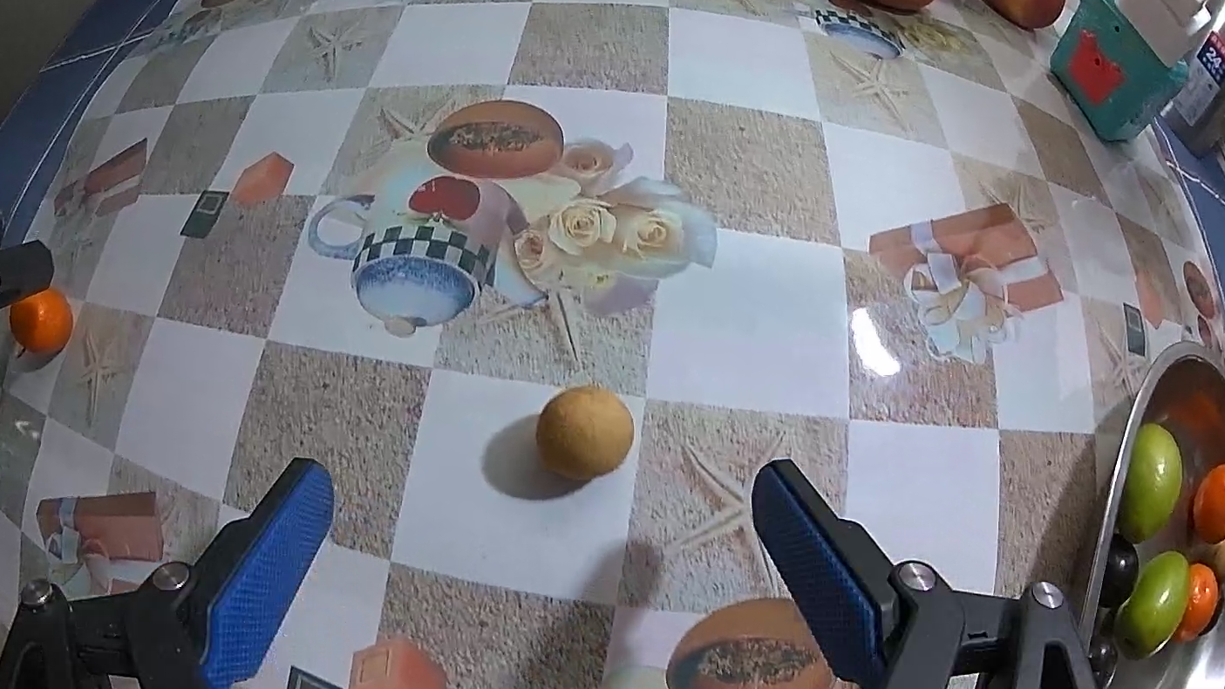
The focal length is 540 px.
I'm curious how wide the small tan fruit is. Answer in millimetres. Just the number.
26
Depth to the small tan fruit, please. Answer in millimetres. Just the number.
131
